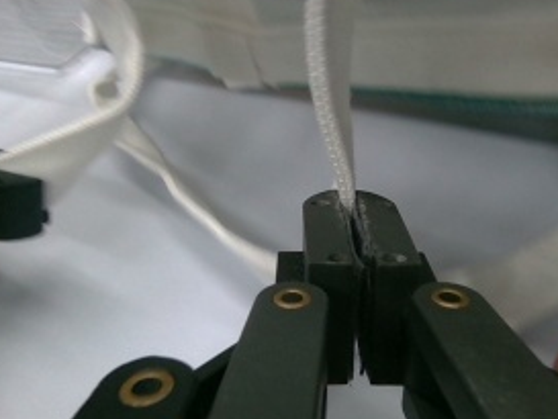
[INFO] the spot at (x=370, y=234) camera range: 8.7 centimeters.
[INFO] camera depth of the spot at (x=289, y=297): 7.4 centimeters.
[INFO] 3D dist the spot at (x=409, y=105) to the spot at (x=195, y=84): 12.8 centimeters.
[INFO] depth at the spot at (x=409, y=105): 20.1 centimeters.
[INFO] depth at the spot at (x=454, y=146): 17.7 centimeters.
